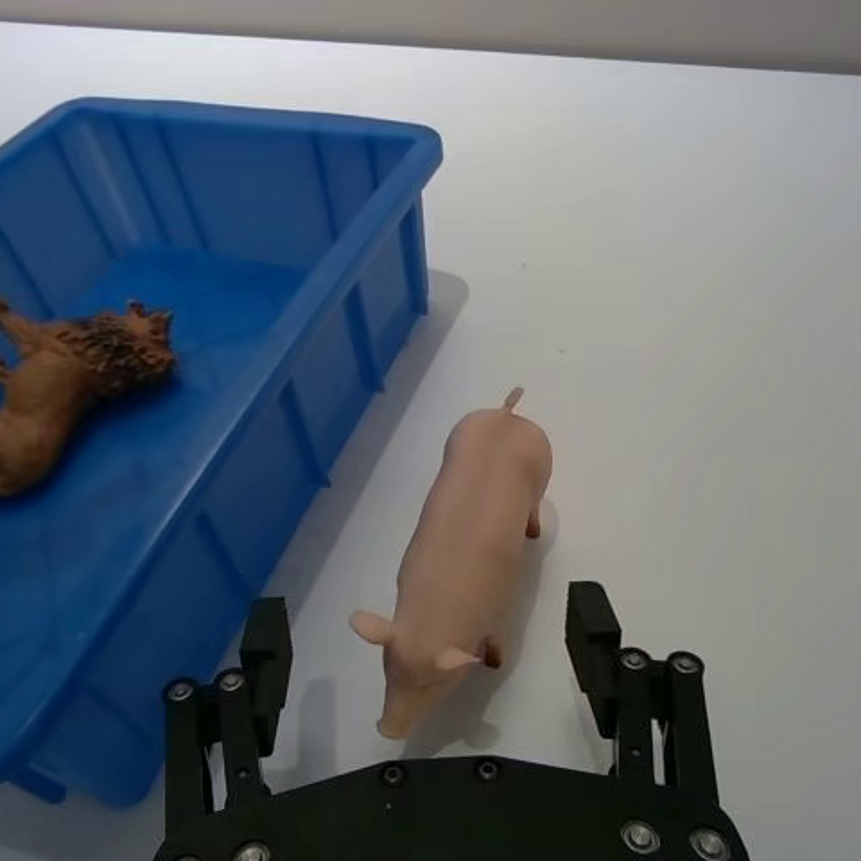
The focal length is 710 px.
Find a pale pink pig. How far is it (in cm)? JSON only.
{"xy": [469, 528], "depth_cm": 17.7}
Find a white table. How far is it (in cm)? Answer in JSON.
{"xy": [770, 323], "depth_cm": 27.9}
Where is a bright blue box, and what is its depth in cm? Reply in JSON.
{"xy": [370, 321], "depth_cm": 24.3}
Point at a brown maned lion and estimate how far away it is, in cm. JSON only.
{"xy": [49, 384], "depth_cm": 25.9}
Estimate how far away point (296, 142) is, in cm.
27.5
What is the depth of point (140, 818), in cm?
18.3
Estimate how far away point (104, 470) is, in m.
0.263
